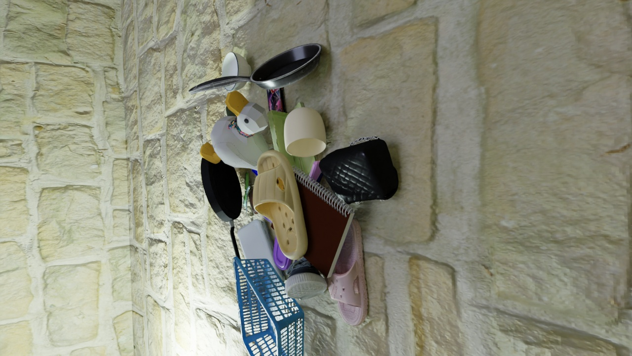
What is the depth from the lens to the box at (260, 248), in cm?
131.1
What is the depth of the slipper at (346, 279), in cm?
100.4
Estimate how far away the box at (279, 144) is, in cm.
115.7
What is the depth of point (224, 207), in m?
1.355
